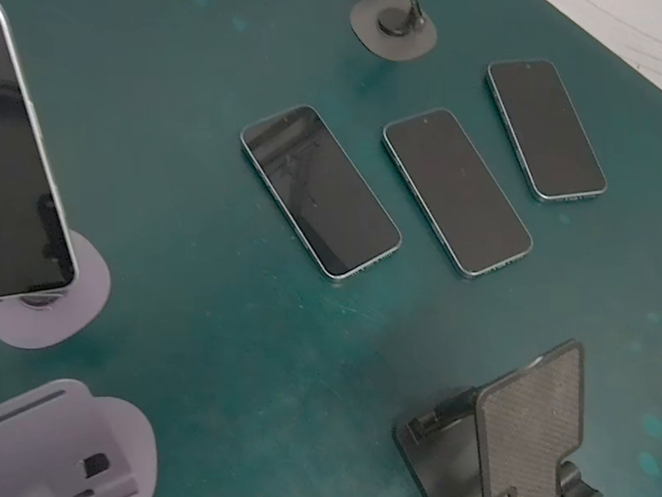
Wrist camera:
Q: I want to know how far the empty lilac stand at pixel (59,464) is from the camera. Measure in cm. Just the number.
A: 24.9
Q: Please determine how far apart pixel (433,438) and the empty lilac stand at pixel (59,464) are. Measure in cm. Just the number.
A: 22.1
Q: How far apart, point to point, are pixel (392,246) and pixel (277,50)? Measure in cm. Just the number.
A: 21.2
Q: Range to pixel (392,246)? Measure in cm. Just the number.
A: 42.4
Q: Is pixel (433,438) further back in the scene than pixel (416,234)?
A: No.
Q: What distance separates pixel (452,496) from the camera? Measure in cm. Just the number.
A: 33.4
Q: How do pixel (278,129) and pixel (475,344) compare, which is closer to the camera?
A: pixel (475,344)
Q: Q: distance between pixel (452,496) and pixel (475,344)? Measure in cm. Just the number.
A: 10.7
